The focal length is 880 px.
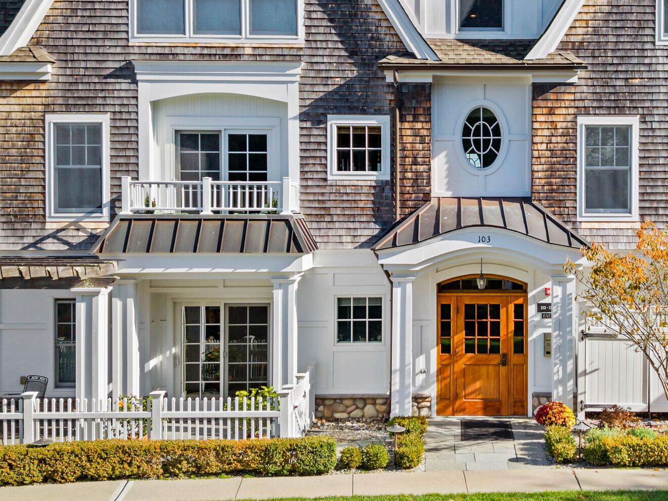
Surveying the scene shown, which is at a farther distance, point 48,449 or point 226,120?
point 226,120

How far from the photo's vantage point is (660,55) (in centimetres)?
1707

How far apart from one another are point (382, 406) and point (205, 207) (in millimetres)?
5327

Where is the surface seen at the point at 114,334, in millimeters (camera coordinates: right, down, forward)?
(-4079, 1568, 17982)

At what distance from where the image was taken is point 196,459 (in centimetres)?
1491

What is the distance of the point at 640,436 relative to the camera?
47.4 feet

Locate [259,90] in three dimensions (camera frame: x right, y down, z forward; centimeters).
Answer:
(-146, -327, 1832)

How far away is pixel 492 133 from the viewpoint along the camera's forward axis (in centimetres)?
1792

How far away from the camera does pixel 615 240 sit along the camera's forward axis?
56.7ft

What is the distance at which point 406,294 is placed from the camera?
55.7ft

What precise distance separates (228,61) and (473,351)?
773 cm

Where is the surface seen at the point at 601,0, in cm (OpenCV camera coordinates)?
(544, -511, 1722)

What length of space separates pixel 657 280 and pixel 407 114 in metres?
6.04

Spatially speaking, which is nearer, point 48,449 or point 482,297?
point 48,449

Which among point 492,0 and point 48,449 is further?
point 492,0

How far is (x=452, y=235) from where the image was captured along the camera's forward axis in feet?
53.6

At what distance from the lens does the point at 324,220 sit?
18255 millimetres

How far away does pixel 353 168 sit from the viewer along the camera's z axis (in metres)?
18.2

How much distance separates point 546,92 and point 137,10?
8466mm

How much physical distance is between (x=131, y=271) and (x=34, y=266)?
1636mm

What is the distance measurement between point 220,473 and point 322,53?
27.5ft
